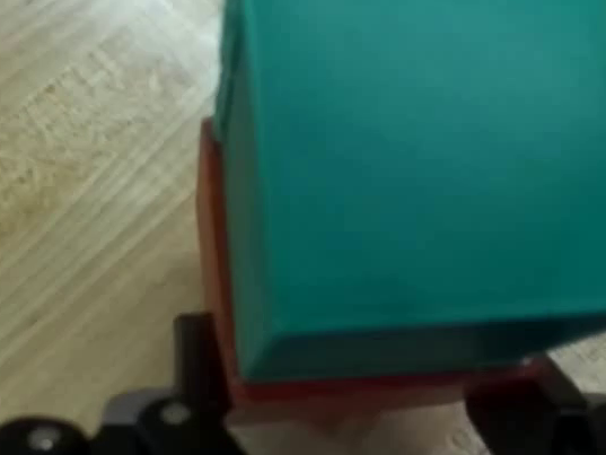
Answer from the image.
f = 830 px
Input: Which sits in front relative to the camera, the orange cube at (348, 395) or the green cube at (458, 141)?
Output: The green cube
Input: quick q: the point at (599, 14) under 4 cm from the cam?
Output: No
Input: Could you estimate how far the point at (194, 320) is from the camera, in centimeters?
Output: 16 cm
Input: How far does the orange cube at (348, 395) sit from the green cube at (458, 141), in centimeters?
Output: 5 cm
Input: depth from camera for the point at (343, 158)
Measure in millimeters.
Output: 90 mm
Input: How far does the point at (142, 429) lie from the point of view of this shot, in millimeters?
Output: 116 mm
